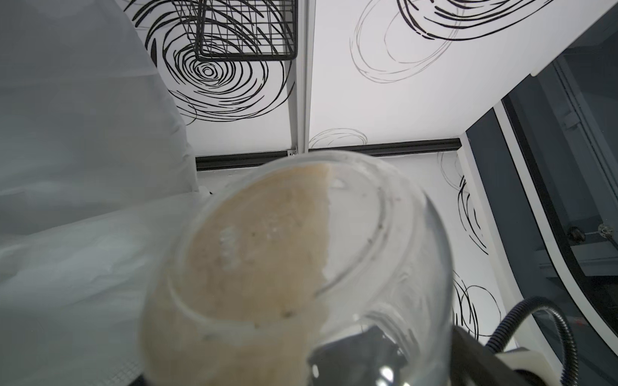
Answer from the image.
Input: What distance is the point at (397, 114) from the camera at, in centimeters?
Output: about 64.6 cm
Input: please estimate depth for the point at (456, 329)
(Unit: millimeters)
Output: about 79 mm
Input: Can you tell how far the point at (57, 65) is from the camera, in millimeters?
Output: about 147 mm
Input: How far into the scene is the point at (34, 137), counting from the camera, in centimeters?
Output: about 18.2 cm
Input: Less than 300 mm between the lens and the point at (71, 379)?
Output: yes
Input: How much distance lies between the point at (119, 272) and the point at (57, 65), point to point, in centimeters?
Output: about 14.5 cm
